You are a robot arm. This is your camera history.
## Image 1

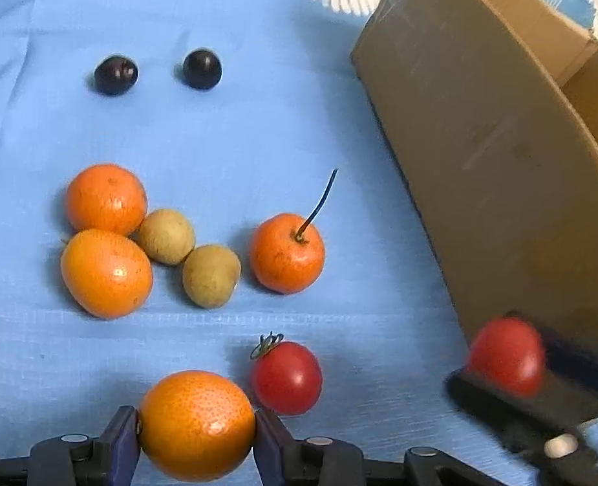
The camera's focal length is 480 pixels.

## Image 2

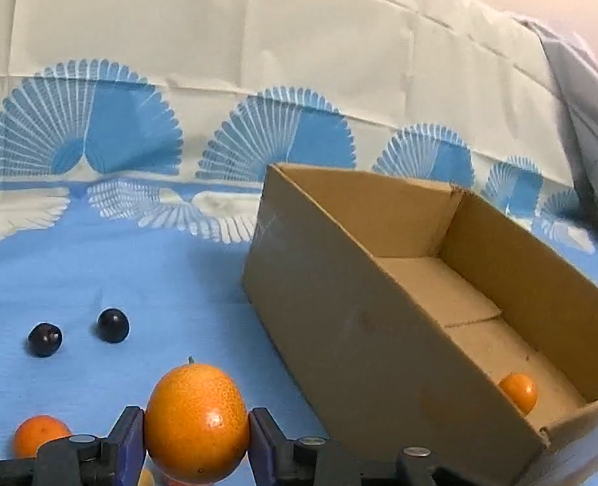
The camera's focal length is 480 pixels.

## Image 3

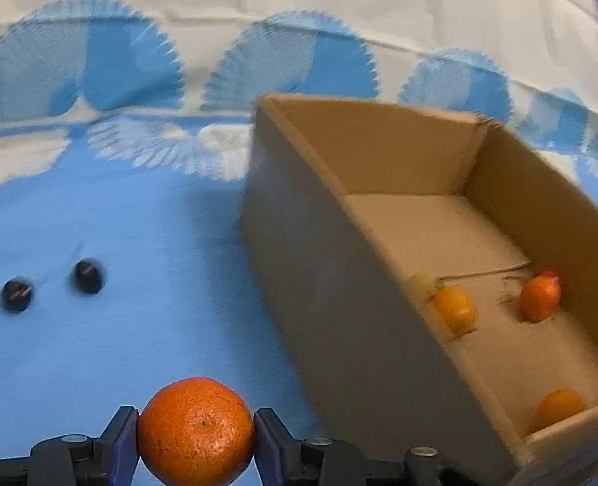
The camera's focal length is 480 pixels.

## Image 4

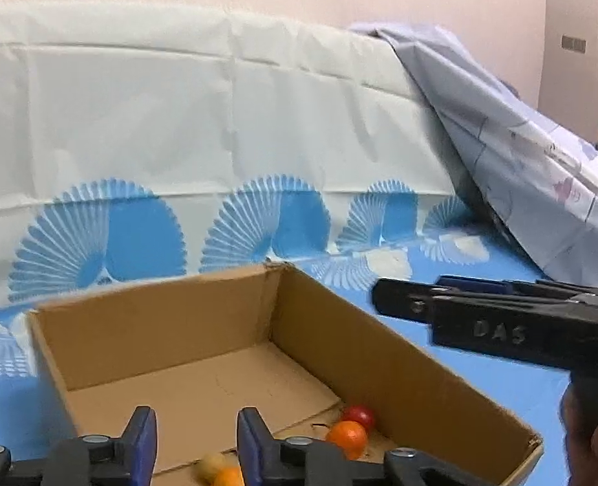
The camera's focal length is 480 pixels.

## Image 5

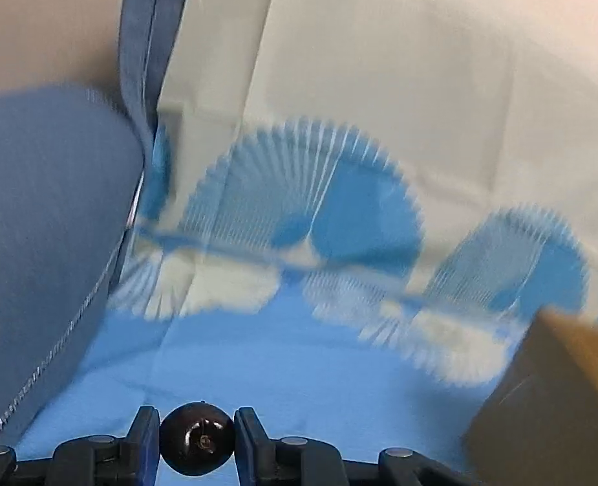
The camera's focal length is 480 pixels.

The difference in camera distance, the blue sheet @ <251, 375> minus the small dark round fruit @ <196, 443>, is 241 millimeters.
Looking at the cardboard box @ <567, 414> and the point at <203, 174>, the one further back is the point at <203, 174>.
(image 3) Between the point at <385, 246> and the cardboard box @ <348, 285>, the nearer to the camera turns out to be the cardboard box @ <348, 285>.
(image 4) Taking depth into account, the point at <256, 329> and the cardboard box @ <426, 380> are 218 millimeters apart.
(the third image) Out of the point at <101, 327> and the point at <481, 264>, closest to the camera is the point at <101, 327>.
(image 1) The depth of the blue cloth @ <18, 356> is 170 millimeters.
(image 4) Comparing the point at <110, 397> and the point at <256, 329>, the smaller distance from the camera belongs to the point at <110, 397>.
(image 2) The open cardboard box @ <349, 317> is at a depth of 337 millimeters.
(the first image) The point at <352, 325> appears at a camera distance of 252 millimeters.
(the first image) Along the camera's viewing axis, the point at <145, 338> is 201 millimeters out.
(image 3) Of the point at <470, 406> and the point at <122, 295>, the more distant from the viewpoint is the point at <122, 295>.
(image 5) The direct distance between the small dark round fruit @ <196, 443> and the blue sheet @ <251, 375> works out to 245 millimeters.
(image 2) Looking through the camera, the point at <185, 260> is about 507 millimeters away.
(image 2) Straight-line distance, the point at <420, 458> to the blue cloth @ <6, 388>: 309 millimeters.
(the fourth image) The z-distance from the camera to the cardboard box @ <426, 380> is 396 millimeters.
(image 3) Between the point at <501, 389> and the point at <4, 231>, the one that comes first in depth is the point at <501, 389>.
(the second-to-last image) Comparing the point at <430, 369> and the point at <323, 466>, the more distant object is the point at <430, 369>.
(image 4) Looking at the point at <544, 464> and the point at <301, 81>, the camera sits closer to the point at <544, 464>.
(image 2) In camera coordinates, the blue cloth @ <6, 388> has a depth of 287 millimeters.
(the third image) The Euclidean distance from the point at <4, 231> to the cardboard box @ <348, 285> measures 318 millimeters.
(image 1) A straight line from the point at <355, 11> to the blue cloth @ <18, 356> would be 452 millimeters long.
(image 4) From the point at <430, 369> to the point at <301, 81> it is 597 millimeters.
